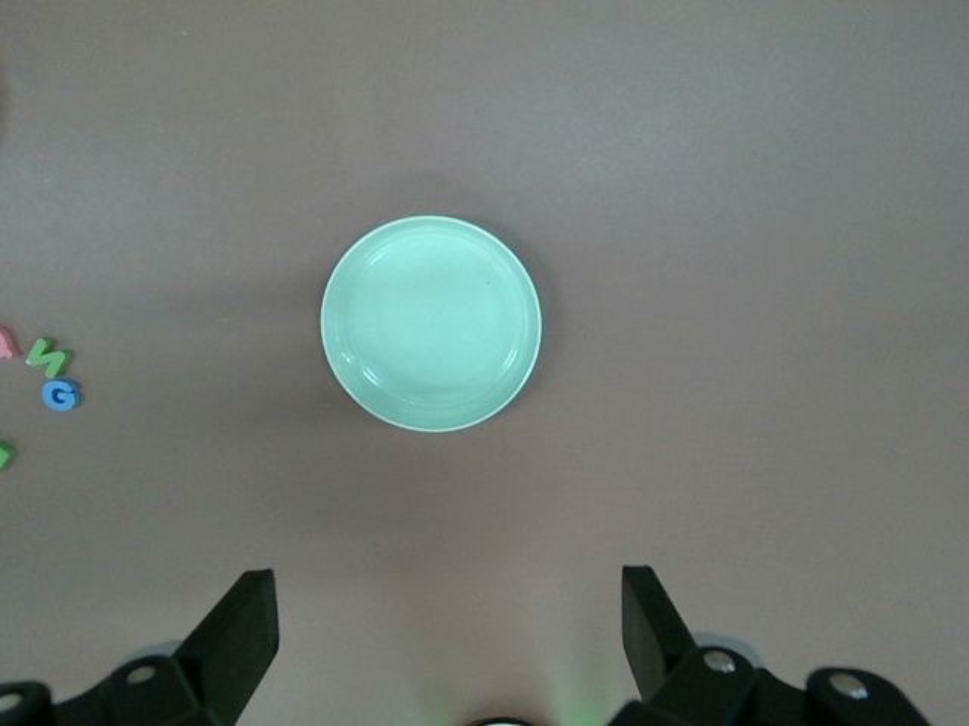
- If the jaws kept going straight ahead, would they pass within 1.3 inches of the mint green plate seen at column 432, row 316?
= No.
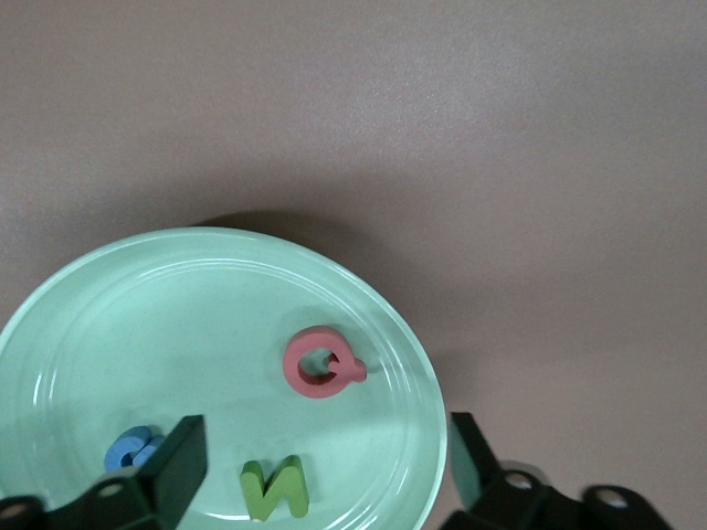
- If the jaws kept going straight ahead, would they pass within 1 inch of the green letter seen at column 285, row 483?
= No.
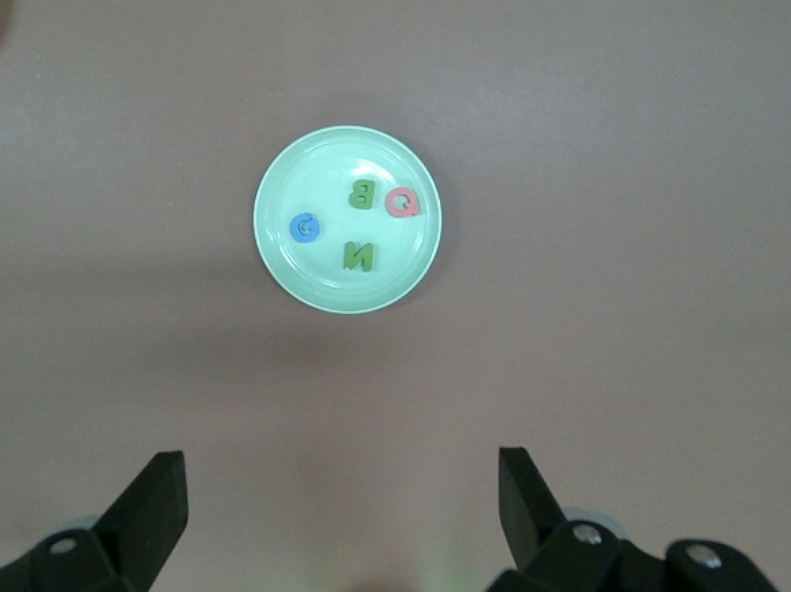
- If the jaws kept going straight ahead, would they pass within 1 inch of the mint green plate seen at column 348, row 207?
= No.
